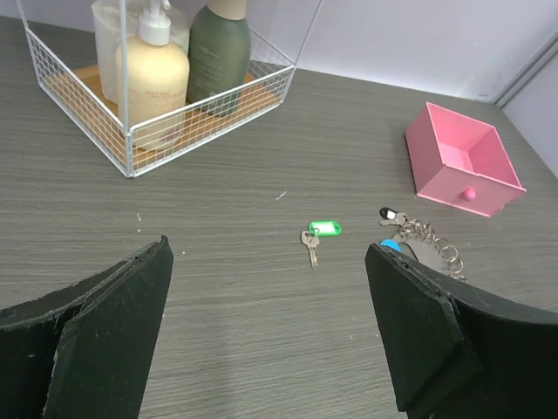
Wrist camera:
> remaining fingertip advance to the key near x=309, y=239? In metres, please.
roughly 0.172 metres
> Quick one: lateral offset from the jaws to the key near x=309, y=239? In metres, please.
0.042 metres to the right
